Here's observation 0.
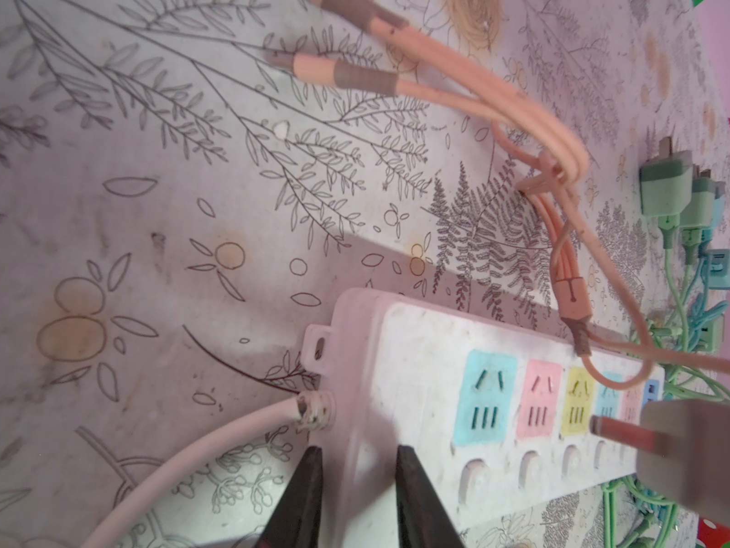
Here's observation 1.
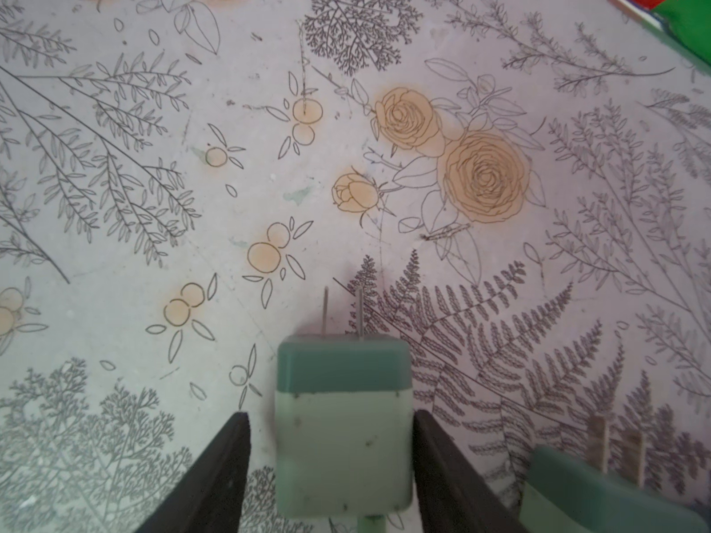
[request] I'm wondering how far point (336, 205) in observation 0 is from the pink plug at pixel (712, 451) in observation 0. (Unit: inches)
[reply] 4.8 inches
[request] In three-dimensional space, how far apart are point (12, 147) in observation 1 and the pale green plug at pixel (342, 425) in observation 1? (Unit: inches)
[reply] 6.1 inches
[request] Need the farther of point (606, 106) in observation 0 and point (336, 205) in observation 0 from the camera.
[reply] point (606, 106) in observation 0
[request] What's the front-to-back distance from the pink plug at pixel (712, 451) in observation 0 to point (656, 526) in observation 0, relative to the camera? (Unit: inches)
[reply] 11.1 inches
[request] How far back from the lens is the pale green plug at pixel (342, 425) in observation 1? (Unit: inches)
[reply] 3.4 inches
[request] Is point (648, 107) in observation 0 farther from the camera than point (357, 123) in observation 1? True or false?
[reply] true
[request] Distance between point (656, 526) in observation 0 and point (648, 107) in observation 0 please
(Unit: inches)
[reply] 17.1 inches
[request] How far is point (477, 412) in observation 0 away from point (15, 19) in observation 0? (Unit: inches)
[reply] 6.5 inches
